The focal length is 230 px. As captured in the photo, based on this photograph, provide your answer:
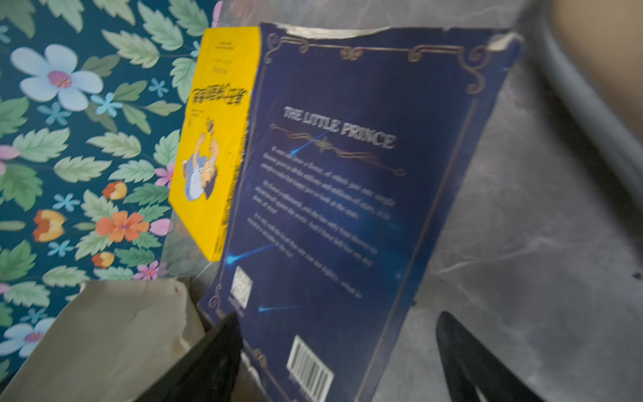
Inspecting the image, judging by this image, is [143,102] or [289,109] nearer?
[289,109]

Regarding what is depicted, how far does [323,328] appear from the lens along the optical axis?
125 mm

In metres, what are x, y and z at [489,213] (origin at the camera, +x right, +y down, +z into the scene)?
(0.087, 0.009, 0.123)

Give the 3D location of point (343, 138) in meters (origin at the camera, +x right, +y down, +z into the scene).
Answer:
(0.007, -0.030, 0.126)

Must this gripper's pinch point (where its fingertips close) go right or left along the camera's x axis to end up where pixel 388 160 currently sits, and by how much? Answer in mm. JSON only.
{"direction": "right", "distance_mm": 28}

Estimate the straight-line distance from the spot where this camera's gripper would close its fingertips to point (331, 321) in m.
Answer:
0.031

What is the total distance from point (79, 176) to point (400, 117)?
0.563 m

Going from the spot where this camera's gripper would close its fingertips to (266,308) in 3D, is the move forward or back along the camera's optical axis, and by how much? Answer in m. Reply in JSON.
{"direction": "forward", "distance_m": 0.055}

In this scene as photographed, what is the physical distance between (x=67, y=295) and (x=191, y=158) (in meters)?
0.502

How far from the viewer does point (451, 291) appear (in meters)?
0.132

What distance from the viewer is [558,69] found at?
8.7cm

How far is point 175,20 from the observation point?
38.1 cm

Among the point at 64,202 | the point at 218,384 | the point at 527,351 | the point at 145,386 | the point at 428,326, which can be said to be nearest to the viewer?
the point at 218,384

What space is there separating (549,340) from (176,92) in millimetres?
567

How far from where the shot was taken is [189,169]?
0.260 metres

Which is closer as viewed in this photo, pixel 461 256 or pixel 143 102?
pixel 461 256

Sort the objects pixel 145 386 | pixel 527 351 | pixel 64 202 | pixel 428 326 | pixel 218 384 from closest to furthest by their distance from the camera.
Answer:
pixel 218 384 → pixel 527 351 → pixel 428 326 → pixel 145 386 → pixel 64 202

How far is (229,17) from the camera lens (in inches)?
14.83

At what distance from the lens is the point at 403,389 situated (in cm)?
14.6

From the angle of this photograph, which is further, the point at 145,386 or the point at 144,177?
the point at 144,177

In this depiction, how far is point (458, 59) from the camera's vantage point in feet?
0.309

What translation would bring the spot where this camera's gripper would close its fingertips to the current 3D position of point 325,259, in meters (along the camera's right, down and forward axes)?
(-0.004, -0.017, 0.033)

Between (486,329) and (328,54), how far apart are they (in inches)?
6.60

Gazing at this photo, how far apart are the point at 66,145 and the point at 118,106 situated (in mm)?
98

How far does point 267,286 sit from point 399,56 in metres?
0.149

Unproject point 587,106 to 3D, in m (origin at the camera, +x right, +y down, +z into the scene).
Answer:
(0.094, -0.031, 0.082)

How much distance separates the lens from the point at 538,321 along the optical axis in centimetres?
10.7
